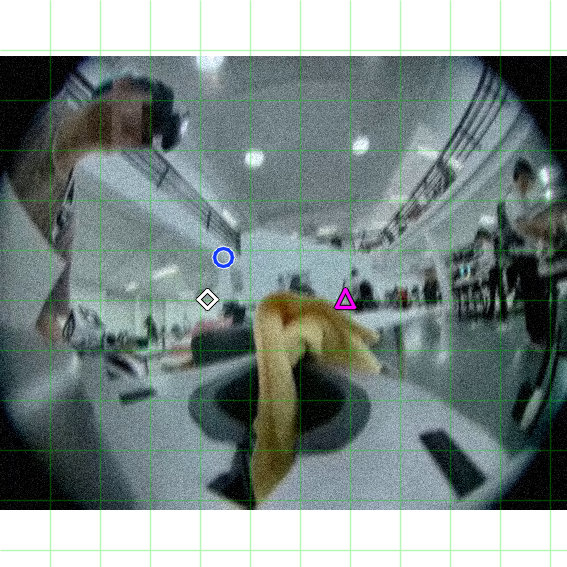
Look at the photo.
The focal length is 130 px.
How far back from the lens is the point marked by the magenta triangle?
3.55 meters

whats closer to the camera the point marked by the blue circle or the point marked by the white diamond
the point marked by the blue circle

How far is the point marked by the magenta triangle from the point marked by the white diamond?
6.15 meters

